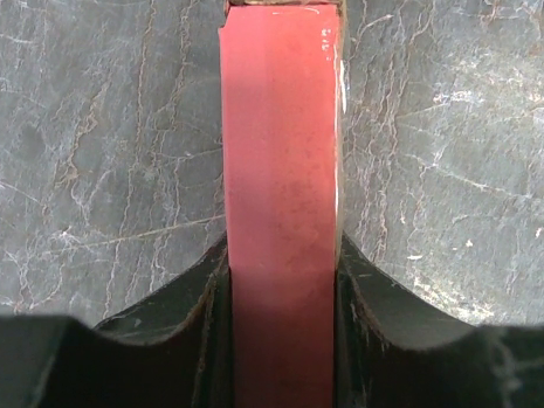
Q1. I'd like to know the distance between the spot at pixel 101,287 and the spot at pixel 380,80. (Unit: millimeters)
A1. About 148 mm, straight-line.

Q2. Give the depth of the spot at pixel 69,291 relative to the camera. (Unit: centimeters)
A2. 21.1 cm from the camera.

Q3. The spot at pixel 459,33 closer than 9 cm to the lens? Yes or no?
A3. no

